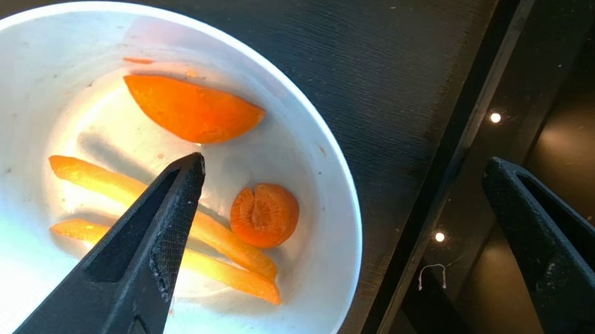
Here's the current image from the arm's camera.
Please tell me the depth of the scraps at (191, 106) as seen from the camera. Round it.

about 13 centimetres

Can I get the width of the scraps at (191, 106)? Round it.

about 2 centimetres

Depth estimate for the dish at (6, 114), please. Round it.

about 11 centimetres

